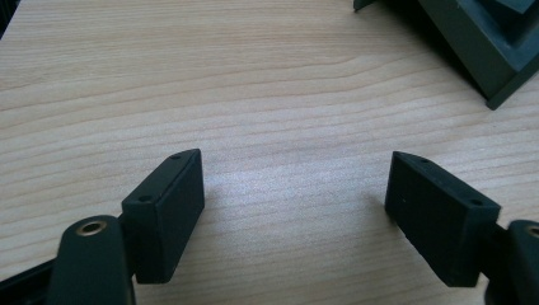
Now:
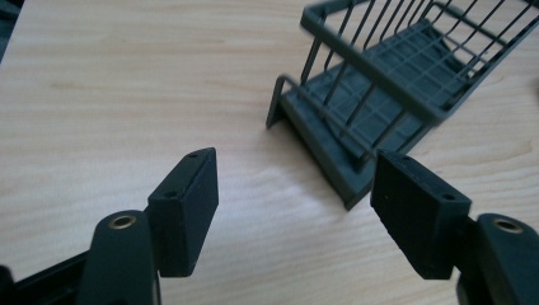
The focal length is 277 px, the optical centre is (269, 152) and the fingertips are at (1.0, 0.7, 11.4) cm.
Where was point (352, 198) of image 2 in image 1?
[505, 86]
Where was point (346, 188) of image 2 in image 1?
[498, 65]
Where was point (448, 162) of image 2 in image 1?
out of view
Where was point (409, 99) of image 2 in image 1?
out of view
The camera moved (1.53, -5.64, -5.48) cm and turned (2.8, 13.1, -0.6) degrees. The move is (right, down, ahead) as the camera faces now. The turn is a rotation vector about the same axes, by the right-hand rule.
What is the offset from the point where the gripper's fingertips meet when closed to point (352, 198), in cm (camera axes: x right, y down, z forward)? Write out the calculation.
Same point in image 1: (505, 86)
Lens distortion: small
With the camera's turn undone = (505, 86) rotated by (-2.8, -13.1, 0.6) degrees = (411, 110)
Disparity in y = 110 − 198 = -88 px
Pixels from centre = 110 − 152 = -42 px
Depth = (focal length × move down − pixels from centre × move ahead) / disparity = (277 × (-5.64) − (-42) × (-5.48)) / (-88) = (-1562.28 − 230.16) / (-88) = -1792.44 / (-88) = 20.4 cm
Right of the camera = (x − centre x) × depth / focal length = (352 − 269) × 20.4 / 277 = 6.1 cm
Down from the camera = (y − centre y) × depth / focal length = (198 − 152) × 20.4 / 277 = 3.4 cm
From the fingertips = (right, down, depth) − fingertips = (6.1, 3.4, 20.4) − (1.0, 0.7, 11.4) = (5.1, 2.7, 9.0) cm
Would the fingertips close on that exact spot? no
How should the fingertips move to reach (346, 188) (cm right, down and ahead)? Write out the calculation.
Same point in image 1: (498, 65)
Lens distortion: small
With the camera's turn undone = (498, 65) rotated by (-2.8, -13.1, 0.6) degrees = (406, 92)
Disparity in y = 92 − 188 = -96 px
Pixels from centre = 92 − 152 = -60 px
Depth = (focal length × move down − pixels from centre × move ahead) / disparity = (277 × (-5.64) − (-60) × (-5.48)) / (-96) = (-1562.28 − 328.8) / (-96) = -1891.08 / (-96) = 19.7 cm
Right of the camera = (x − centre x) × depth / focal length = (346 − 269) × 19.7 / 277 = 5.5 cm
Down from the camera = (y − centre y) × depth / focal length = (188 − 152) × 19.7 / 277 = 2.6 cm
From the fingertips = (right, down, depth) − fingertips = (5.5, 2.6, 19.7) − (1.0, 0.7, 11.4) = (4.5, 1.9, 8.3) cm
Would the fingertips close on that exact spot? no
